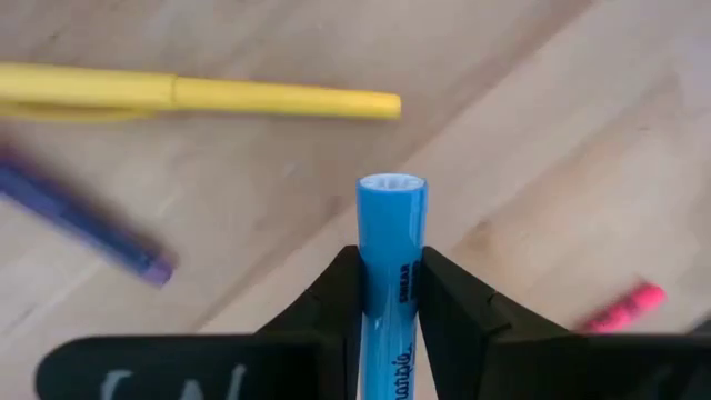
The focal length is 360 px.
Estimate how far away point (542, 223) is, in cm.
16.7
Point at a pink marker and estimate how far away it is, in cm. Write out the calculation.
Position in the image: (628, 308)
Endpoints: (614, 302), (629, 325)
Size in the image = sqrt((629 - 614)**2 + (325 - 302)**2) = 27 px
True size ~ 1.5 cm
Depth = focal length * true size / size in the image = 360 * 1.5 / 27 = 20.0 cm
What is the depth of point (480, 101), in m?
0.140
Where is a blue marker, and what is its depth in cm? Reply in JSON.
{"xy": [391, 227], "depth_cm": 8.5}
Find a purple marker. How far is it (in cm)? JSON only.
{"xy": [82, 217], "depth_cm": 12.6}
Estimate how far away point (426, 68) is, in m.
0.132
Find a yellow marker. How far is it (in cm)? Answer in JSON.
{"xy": [200, 95], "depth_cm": 11.7}
